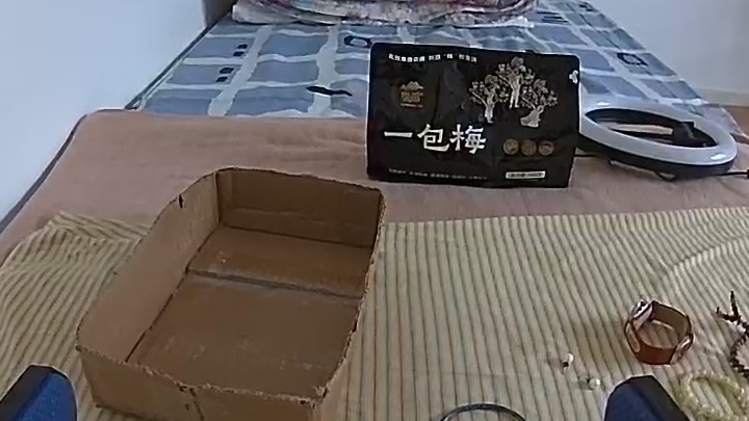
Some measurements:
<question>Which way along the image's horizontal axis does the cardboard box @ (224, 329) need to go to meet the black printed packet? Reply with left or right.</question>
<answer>Right</answer>
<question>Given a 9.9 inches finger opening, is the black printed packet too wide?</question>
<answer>No</answer>
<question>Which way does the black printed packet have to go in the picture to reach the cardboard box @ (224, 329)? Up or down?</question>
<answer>Down</answer>
